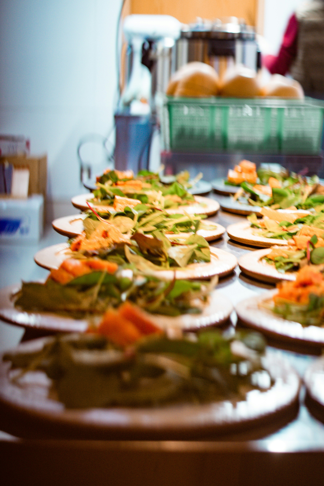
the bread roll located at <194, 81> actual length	112 mm
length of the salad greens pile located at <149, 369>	221 mm
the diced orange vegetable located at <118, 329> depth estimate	693 mm
